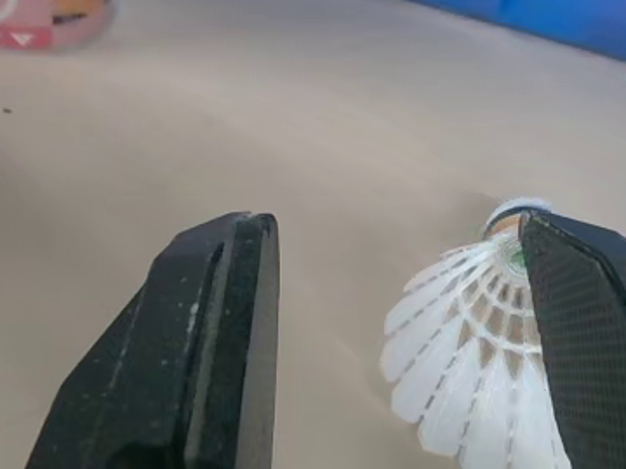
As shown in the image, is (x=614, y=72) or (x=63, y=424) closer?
(x=63, y=424)

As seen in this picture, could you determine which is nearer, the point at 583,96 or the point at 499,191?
the point at 499,191

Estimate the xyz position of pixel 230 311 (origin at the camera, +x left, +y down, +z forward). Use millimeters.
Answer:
(8, 8, 70)

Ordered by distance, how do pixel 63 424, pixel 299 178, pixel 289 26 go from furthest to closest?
pixel 289 26 > pixel 299 178 > pixel 63 424

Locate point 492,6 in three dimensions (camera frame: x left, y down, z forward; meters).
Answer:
(-0.088, -0.111, 0.319)

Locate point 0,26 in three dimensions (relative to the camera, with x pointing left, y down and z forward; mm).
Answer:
(101, -67, 215)

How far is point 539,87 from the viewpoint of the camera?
29.8 centimetres

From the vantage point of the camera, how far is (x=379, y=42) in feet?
0.951

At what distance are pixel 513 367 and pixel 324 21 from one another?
6.98 inches

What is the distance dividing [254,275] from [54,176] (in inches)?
5.23

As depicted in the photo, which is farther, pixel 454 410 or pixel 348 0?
pixel 348 0

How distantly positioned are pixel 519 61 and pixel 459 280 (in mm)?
159

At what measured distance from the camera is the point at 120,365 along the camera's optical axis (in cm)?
6.5

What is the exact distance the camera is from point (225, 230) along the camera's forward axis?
83mm

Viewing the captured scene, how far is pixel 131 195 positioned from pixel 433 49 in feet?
0.544

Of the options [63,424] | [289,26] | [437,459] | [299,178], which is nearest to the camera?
[63,424]

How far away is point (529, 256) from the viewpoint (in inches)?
4.02

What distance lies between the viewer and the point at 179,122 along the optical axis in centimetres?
21.9

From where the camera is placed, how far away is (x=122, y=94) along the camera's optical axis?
22.2cm

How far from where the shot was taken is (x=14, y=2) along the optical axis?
0.690ft

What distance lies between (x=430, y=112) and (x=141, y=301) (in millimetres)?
206

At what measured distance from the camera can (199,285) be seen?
0.235 feet

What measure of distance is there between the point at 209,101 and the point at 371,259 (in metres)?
0.083
